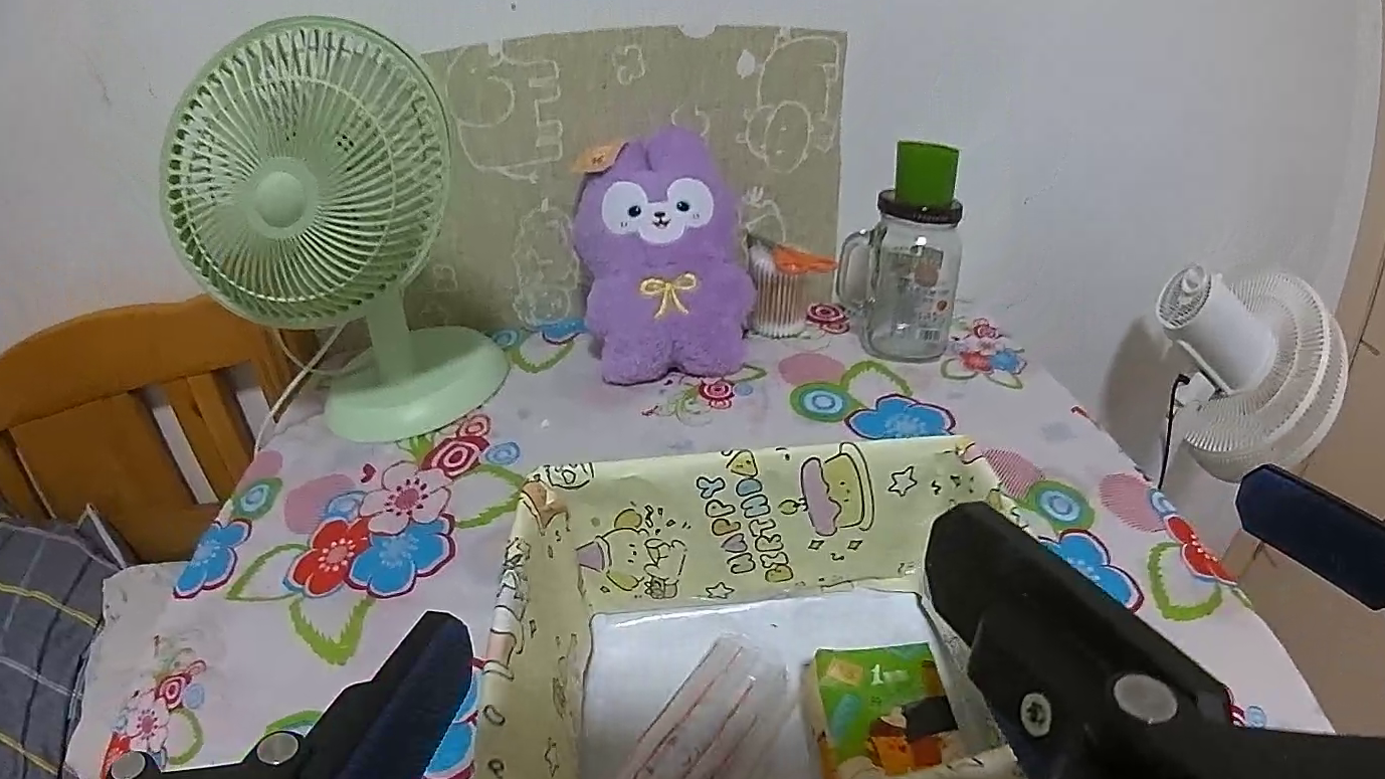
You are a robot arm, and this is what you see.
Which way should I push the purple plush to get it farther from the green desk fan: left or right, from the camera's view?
right
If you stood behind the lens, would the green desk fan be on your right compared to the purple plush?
no
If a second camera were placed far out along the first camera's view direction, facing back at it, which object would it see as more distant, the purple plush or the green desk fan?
the green desk fan
